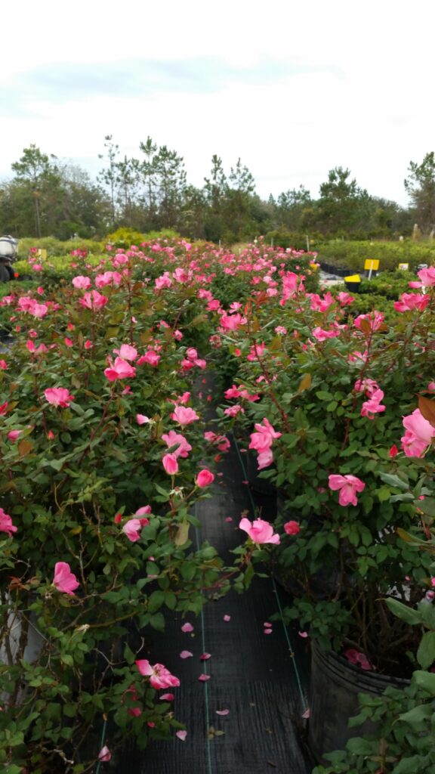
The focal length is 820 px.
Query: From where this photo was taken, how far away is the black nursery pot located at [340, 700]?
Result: Roughly 172.8 cm.
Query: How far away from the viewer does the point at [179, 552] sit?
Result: Close to 145.4 cm.
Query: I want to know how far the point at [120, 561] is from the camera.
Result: 155.9 cm, roughly.
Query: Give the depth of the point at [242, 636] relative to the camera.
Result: It's 227.1 cm away.
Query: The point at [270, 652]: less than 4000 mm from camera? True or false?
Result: True
